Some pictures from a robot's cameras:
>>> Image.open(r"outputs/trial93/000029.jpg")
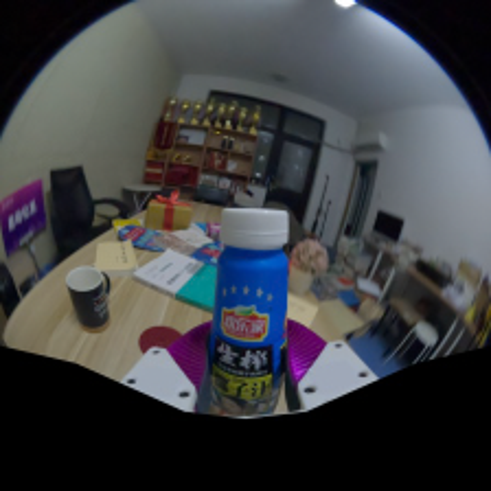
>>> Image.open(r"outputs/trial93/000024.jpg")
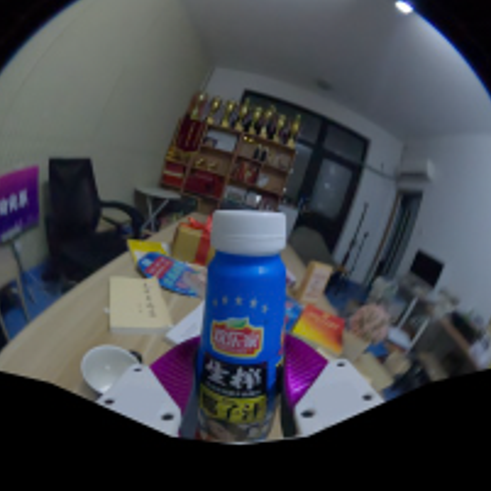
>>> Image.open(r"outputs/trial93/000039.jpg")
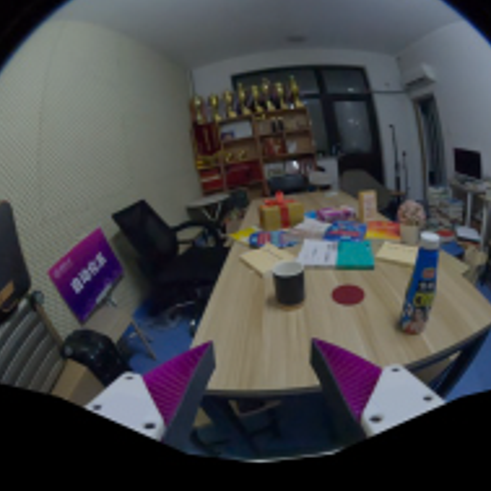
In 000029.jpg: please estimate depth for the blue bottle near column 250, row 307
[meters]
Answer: ~0.09 m
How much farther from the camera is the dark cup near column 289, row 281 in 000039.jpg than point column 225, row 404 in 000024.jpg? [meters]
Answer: 0.44 m
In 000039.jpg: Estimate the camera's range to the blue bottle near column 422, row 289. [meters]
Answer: ~0.32 m
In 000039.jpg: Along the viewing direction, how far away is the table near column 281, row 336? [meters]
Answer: ~0.46 m
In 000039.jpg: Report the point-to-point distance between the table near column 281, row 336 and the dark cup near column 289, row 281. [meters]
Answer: ~0.13 m
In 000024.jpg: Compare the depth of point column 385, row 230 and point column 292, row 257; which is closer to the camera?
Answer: point column 292, row 257
